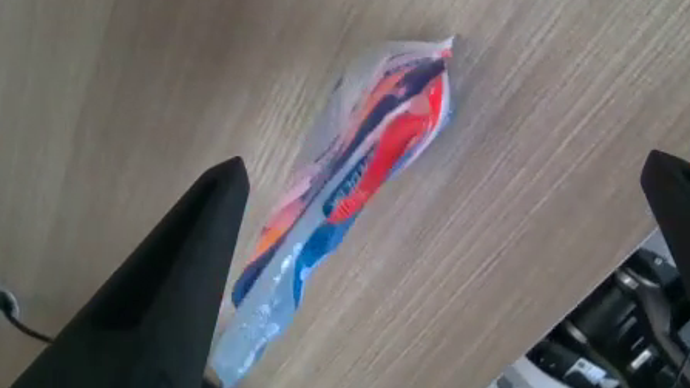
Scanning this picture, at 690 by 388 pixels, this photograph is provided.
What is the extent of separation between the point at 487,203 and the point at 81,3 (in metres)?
0.294

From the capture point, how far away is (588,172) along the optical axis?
0.876 feet

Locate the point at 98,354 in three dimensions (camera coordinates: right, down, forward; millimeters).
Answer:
(-35, 23, 76)

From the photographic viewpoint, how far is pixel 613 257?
0.278 meters

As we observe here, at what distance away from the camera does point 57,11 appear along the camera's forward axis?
36.2cm

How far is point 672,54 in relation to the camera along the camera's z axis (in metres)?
0.235

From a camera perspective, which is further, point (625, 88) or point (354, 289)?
point (354, 289)

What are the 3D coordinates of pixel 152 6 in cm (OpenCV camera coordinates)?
(-12.0, -11.8, 33.2)

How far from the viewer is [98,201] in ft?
1.347

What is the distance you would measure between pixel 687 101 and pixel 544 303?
0.142m

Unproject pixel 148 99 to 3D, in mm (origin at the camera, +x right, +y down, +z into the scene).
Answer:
(-131, -64, 358)

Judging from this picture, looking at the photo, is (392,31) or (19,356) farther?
(19,356)

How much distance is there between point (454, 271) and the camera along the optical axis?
1.037 feet

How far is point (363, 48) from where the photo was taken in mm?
289

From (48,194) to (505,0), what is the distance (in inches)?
14.78

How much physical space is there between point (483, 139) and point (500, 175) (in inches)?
0.91

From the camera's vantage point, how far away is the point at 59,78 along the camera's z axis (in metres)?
0.381

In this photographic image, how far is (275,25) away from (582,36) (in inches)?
6.82

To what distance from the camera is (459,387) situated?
345 millimetres

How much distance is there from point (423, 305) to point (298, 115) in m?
0.148

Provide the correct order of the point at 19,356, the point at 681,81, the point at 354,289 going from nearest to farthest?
the point at 681,81
the point at 354,289
the point at 19,356

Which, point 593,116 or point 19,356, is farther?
point 19,356

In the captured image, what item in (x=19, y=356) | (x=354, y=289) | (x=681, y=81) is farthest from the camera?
(x=19, y=356)
